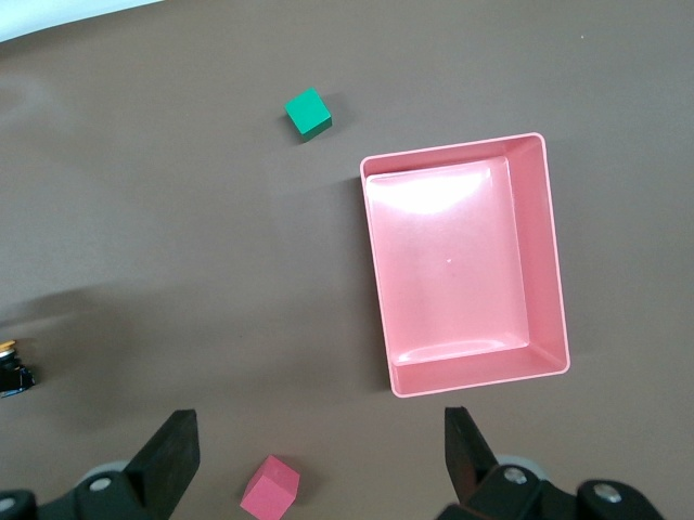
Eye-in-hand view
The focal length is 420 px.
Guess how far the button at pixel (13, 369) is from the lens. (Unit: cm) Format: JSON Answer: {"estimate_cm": 63.1}
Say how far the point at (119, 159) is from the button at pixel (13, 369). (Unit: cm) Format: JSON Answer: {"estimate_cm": 35.8}
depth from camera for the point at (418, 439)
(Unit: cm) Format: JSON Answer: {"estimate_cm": 67.1}
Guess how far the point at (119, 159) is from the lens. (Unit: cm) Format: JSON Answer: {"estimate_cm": 63.7}
